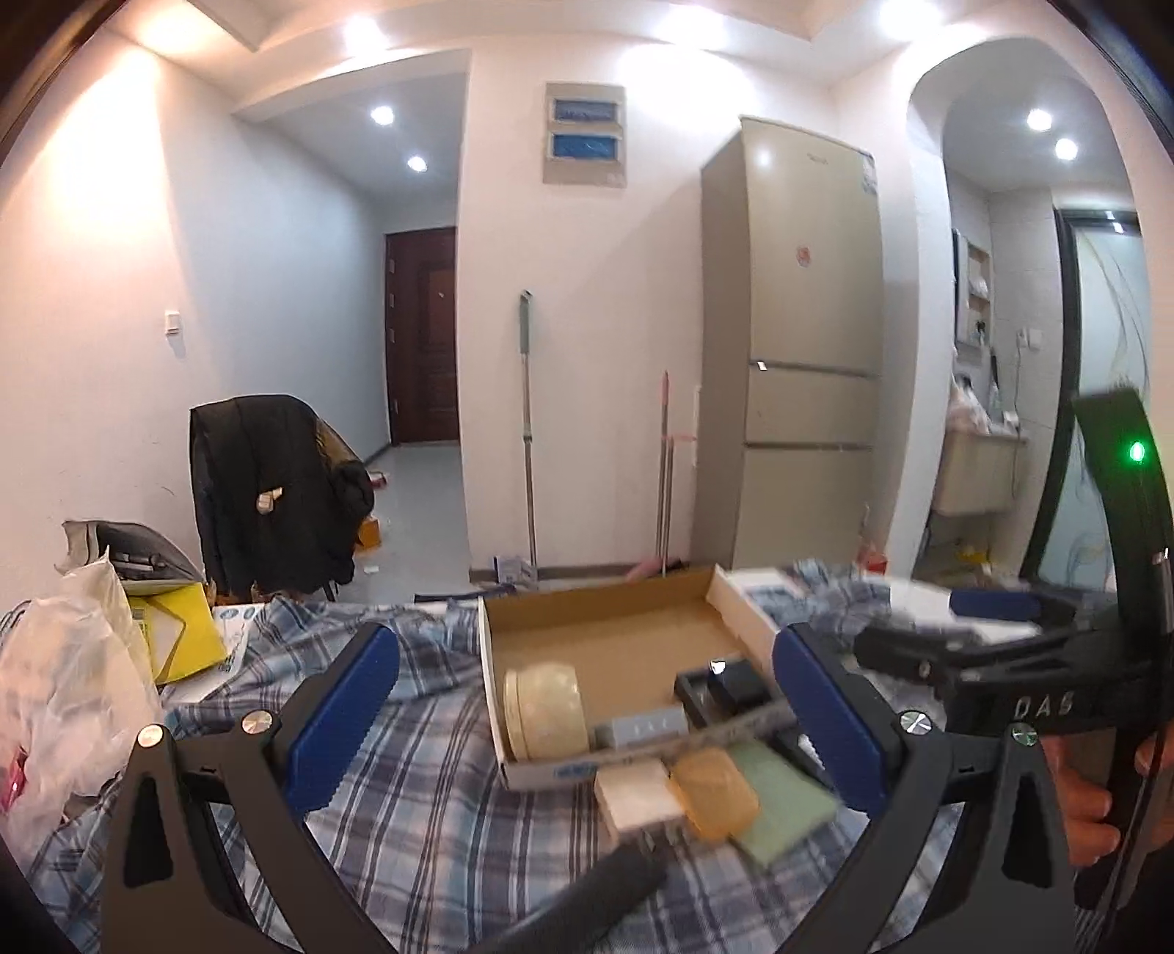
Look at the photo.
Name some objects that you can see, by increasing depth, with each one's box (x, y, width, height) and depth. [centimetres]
- green notebook: [727, 740, 113, 127], 21.7 cm
- orange plastic object: [669, 748, 92, 94], 22.0 cm
- gray power strip: [594, 704, 95, 45], 24.7 cm
- beige round container: [503, 663, 87, 98], 24.9 cm
- shallow cardboard box: [478, 568, 317, 222], 39.9 cm
- beige refrigerator: [691, 118, 192, 450], 111.5 cm
- black jacket: [189, 396, 184, 203], 117.9 cm
- white plastic bag: [946, 379, 45, 55], 138.2 cm
- orange plastic object: [357, 516, 25, 35], 213.5 cm

